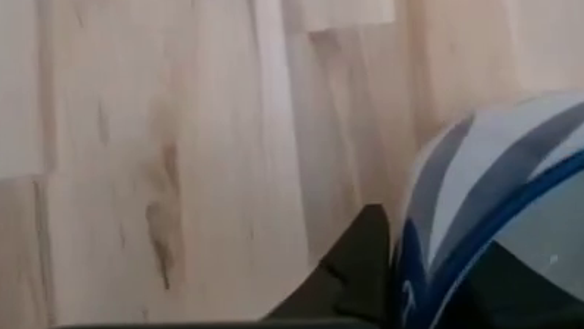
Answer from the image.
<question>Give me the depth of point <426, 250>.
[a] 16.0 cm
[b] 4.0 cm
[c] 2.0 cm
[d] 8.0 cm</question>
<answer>d</answer>
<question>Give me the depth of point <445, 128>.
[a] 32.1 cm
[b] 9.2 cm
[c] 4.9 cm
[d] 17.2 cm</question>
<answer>d</answer>
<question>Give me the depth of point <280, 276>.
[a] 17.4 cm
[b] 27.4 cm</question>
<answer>a</answer>
